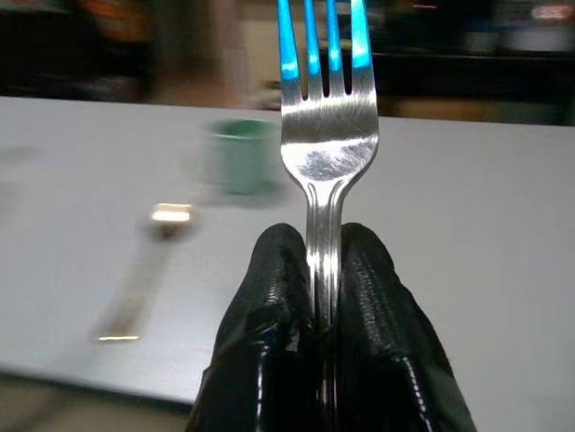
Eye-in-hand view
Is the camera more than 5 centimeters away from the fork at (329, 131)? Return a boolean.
true

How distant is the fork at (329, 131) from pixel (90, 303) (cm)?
About 28.5 centimeters.

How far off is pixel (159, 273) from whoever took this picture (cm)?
The camera is 34.6 centimeters from pixel (159, 273).

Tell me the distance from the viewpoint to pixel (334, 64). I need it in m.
That's 0.116 meters.

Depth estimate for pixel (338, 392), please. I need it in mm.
69 millimeters or so.

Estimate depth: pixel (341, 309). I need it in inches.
2.8 inches from the camera.

